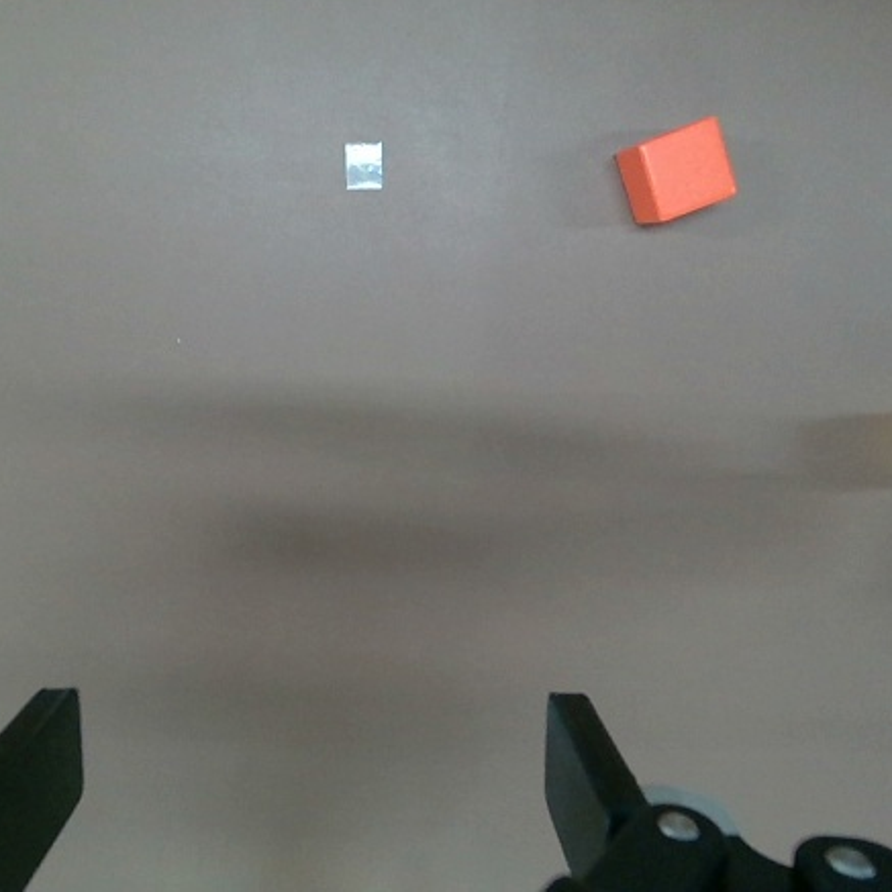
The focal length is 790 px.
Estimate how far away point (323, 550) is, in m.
0.579
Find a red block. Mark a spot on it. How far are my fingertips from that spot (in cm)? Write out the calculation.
Where the fingertips would meet: pixel (316, 710), depth ~ 16.4 cm
Red block: pixel (678, 176), depth ~ 48.0 cm
Ahead = object depth - fingertip depth = 48.0 - 16.4 = 31.6 cm
Right of the fingertips ~ 20.1 cm
Down from the fingertips ~ -20.5 cm
Straight-line distance = sqrt(ahead**2 + right**2 + down**2) = sqrt(31.6**2 + 20.1**2 + (-20.5)**2) = 42.7 cm
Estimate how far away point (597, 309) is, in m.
0.543
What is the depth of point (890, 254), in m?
0.533
